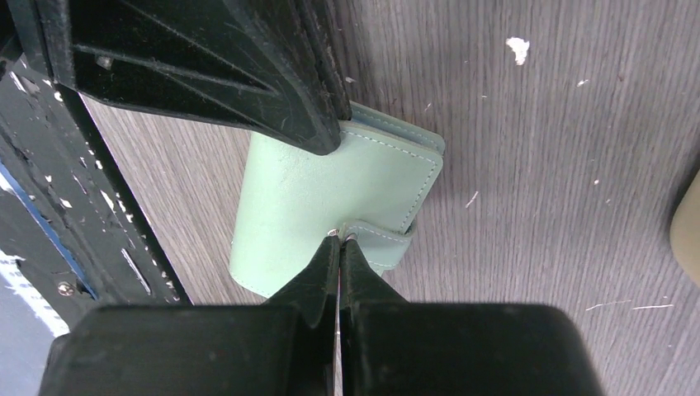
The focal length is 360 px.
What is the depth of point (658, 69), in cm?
12.5
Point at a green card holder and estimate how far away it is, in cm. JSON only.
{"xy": [353, 191], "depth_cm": 14.4}
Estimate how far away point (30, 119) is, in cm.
17.5
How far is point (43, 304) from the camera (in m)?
0.258
